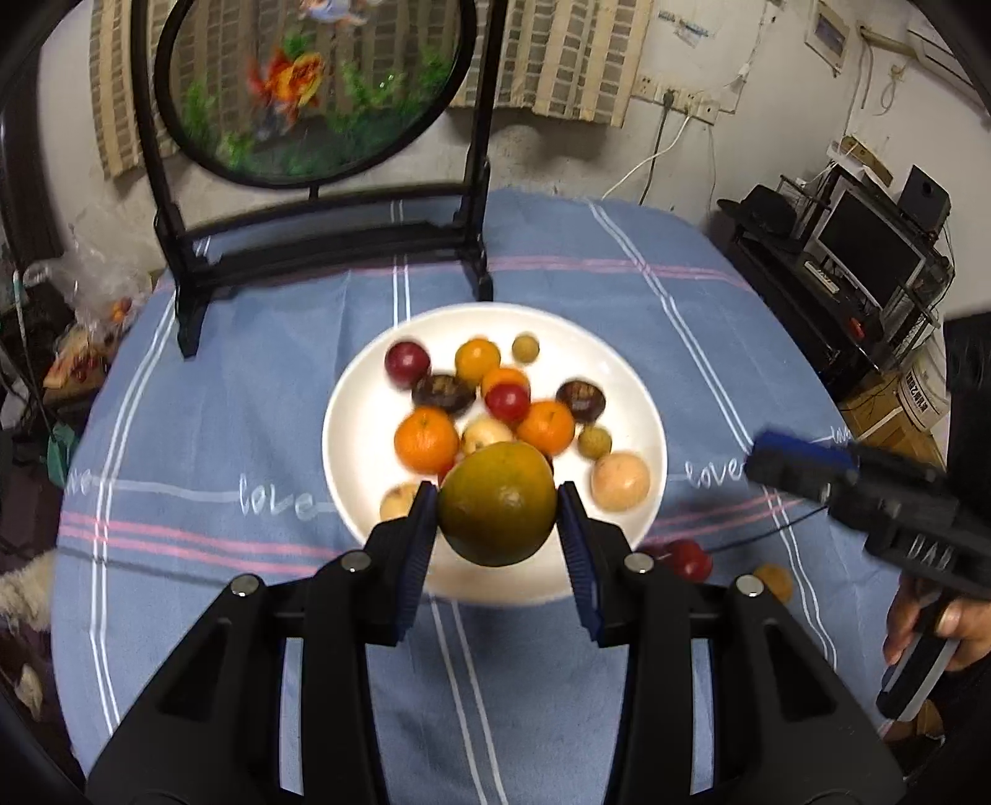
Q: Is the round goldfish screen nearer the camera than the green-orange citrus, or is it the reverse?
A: green-orange citrus
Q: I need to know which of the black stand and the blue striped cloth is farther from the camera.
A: black stand
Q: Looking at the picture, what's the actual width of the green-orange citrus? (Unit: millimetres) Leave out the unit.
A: 37
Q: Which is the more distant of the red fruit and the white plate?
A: white plate
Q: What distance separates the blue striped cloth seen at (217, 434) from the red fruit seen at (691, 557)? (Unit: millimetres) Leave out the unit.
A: 382
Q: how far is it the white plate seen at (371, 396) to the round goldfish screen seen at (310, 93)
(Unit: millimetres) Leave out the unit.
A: 282
